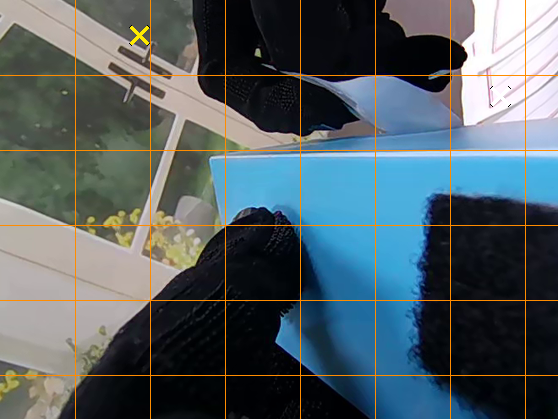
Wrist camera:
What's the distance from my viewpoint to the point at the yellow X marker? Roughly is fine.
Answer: Around 59 cm
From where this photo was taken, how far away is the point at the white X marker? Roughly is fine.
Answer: Around 33 cm
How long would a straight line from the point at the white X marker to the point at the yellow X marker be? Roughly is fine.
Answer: Around 45 cm
